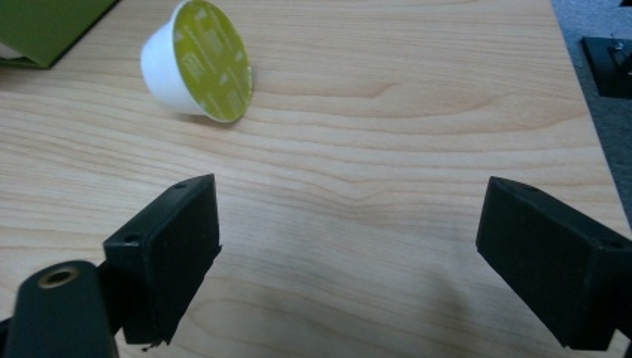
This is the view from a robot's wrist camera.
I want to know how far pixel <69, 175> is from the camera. 5.8 inches.
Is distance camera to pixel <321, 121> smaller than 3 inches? No.
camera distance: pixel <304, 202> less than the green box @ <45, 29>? Yes.
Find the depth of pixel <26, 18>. 7.2 inches.
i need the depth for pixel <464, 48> 7.3 inches.
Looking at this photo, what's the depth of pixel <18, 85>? 7.5 inches.
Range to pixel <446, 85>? 6.6 inches.
